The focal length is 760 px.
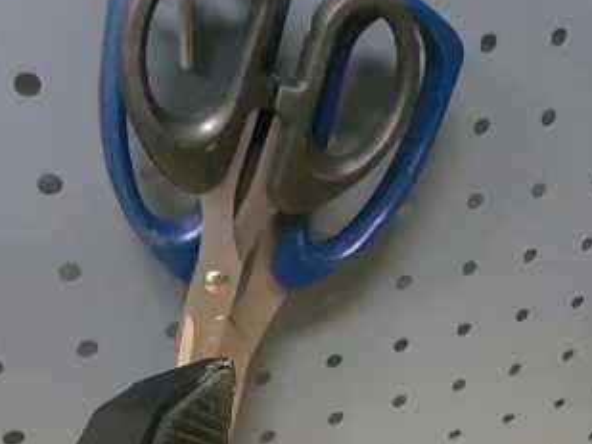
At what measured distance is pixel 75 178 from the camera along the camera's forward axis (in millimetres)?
212

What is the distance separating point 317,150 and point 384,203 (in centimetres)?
2.9

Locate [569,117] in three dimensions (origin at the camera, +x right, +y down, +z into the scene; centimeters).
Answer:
(9.0, -3.5, 24.6)

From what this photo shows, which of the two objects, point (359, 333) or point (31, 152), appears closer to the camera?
point (31, 152)

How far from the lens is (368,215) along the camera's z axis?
0.696 ft

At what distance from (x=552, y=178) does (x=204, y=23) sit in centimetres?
13.2

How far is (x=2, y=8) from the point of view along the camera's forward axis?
7.58 inches

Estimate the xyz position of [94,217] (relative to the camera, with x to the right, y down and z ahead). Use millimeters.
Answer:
(-54, -1, 217)

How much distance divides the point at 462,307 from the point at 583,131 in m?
0.073

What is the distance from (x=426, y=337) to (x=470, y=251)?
0.115ft

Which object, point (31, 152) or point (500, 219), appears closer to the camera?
point (31, 152)

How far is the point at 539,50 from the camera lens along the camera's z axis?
0.233 m

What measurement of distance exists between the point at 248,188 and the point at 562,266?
13.8 centimetres

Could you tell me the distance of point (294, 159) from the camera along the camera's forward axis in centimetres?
19.0

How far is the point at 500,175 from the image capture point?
9.76 inches

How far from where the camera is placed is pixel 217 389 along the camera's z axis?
0.096 meters

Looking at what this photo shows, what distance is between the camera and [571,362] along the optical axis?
0.299 meters

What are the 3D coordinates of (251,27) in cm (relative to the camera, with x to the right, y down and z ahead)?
(-0.9, -4.3, 17.7)

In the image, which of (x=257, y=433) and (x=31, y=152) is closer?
(x=31, y=152)

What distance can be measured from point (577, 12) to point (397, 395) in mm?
145

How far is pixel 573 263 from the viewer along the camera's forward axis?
0.275m
